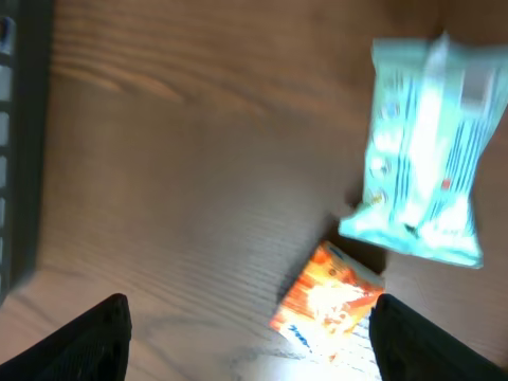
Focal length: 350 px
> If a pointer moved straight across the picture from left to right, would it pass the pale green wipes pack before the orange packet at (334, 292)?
No
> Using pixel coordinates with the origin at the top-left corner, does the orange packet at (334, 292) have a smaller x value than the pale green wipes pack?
Yes
